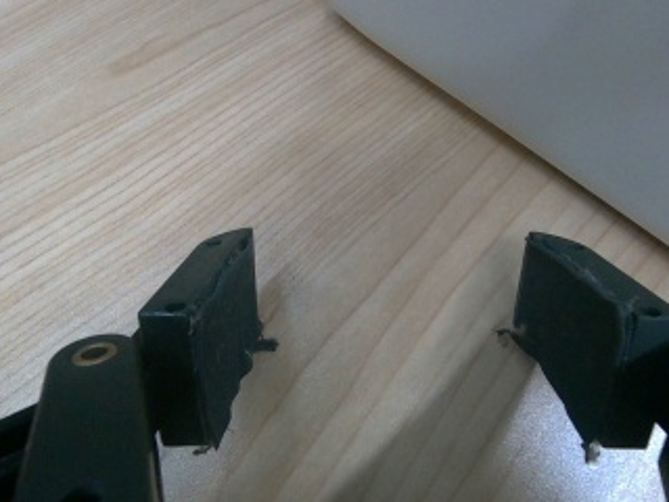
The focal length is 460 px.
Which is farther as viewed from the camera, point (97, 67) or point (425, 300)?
point (97, 67)

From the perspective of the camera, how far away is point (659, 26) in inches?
2.98

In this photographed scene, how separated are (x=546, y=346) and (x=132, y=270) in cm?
9.4

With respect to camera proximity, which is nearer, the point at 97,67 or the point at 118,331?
the point at 118,331

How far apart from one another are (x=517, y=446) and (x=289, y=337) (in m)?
0.054

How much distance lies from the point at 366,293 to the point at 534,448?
49 mm

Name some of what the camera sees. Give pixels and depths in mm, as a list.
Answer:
- wooden table [61,157]: 127 mm

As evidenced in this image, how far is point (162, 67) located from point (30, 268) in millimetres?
70

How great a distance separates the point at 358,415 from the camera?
9.7cm

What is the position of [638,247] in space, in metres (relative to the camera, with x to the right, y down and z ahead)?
(0.077, -0.001, 0.112)

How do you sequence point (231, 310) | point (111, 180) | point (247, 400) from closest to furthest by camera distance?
point (231, 310)
point (247, 400)
point (111, 180)

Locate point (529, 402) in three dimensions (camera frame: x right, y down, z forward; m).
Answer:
(0.043, 0.033, 0.097)

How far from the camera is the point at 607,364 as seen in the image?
0.216ft

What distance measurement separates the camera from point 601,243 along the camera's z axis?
11.3cm

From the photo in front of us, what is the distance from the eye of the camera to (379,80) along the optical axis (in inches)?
5.40

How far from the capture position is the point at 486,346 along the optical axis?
0.103 m

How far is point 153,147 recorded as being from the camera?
12.8cm

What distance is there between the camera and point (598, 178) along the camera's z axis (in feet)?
0.356
